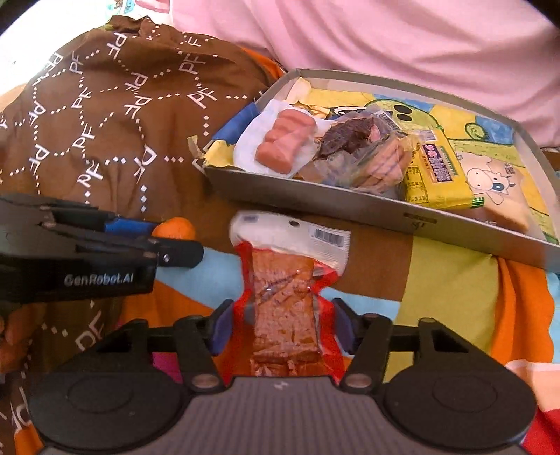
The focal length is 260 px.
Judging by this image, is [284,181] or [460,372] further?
[284,181]

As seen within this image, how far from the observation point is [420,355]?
2.52 inches

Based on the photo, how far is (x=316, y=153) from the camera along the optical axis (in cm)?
19.0

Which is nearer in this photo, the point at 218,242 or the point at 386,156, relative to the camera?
the point at 386,156

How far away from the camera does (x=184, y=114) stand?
8.63 inches

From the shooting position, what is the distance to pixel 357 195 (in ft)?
0.524

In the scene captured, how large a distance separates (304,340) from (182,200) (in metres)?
0.170

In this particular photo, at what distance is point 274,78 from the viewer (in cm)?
30.8

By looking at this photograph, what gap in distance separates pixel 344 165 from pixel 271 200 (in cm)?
6.2

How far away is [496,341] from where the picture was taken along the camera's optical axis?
122 mm

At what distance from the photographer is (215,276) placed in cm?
17.4

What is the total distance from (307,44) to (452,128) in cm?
24.4

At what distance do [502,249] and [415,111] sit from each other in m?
0.233

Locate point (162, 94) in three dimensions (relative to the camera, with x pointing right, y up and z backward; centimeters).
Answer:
(-12.6, 15.6, -21.7)

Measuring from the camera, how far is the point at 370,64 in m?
0.298

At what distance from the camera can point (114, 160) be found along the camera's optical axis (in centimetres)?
18.6

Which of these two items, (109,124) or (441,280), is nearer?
(441,280)

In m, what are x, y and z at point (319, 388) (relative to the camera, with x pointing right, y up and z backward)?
(0.009, -0.034, -0.054)

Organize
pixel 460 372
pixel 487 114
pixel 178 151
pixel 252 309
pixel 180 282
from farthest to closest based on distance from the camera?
pixel 487 114, pixel 178 151, pixel 180 282, pixel 252 309, pixel 460 372

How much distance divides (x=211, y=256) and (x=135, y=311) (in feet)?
0.232

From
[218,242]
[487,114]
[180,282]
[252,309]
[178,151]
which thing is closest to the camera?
[252,309]

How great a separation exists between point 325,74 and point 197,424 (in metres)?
0.400

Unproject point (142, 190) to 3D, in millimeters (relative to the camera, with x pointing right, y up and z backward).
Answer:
(-121, 45, -197)
